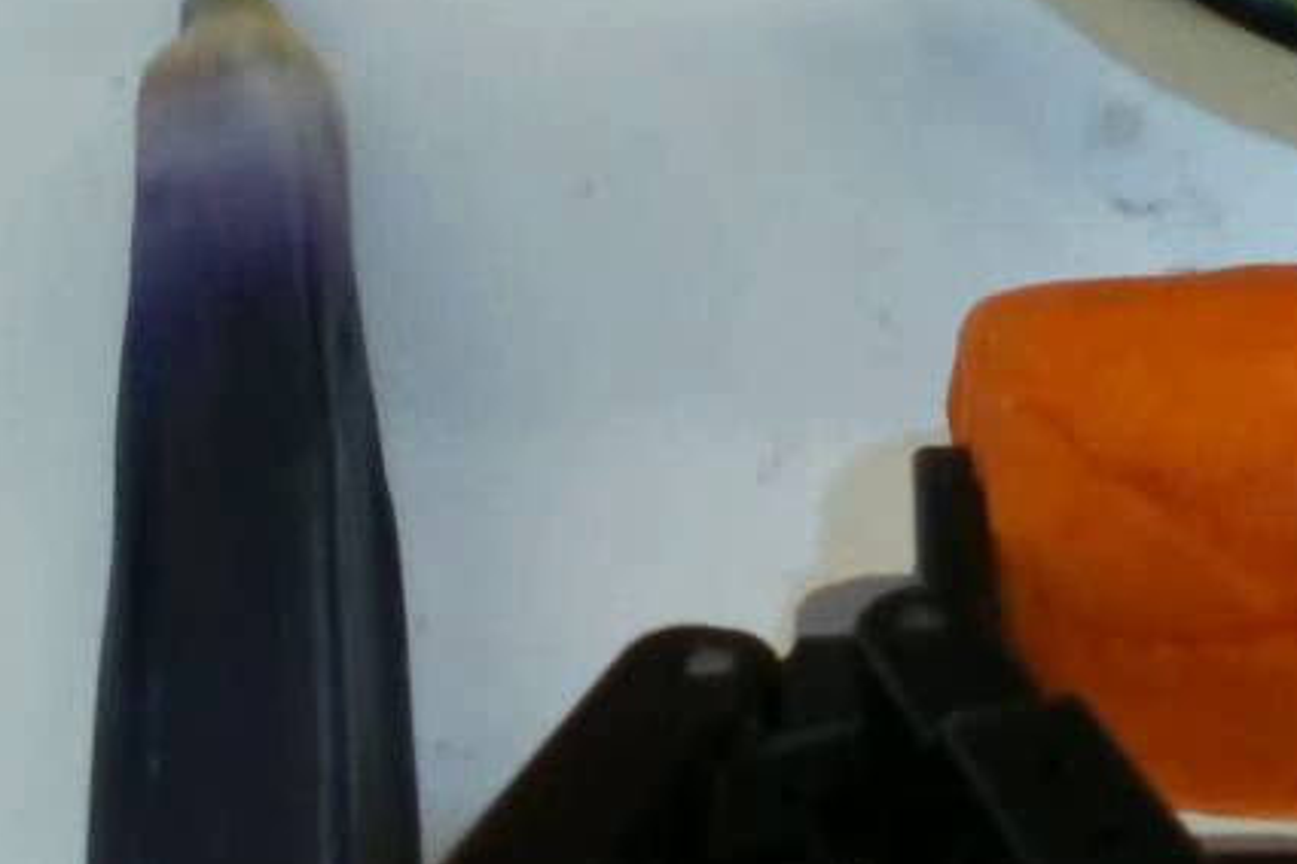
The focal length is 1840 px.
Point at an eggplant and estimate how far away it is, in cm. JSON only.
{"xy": [254, 819], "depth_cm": 25.5}
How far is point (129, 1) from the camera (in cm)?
31.8
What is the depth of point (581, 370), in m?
0.30
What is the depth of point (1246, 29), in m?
0.29
